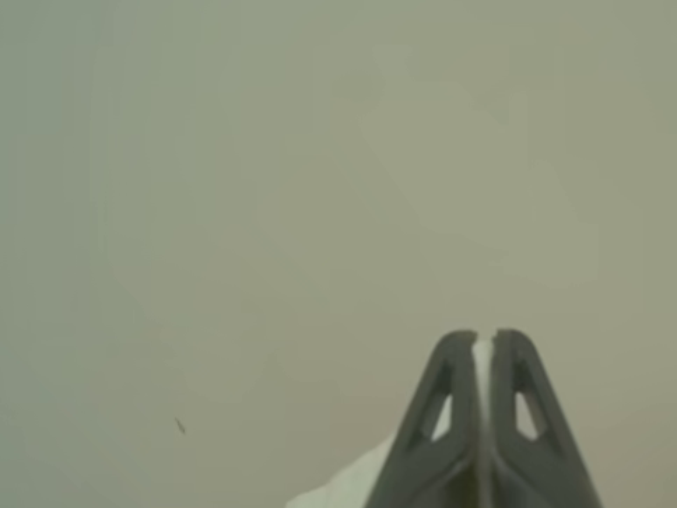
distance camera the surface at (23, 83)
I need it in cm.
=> 39.6 centimeters
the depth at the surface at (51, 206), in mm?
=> 403 millimeters
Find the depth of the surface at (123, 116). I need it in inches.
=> 14.8 inches
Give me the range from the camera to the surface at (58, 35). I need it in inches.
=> 15.1 inches
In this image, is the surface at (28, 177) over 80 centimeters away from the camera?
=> no
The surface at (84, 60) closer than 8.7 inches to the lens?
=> no
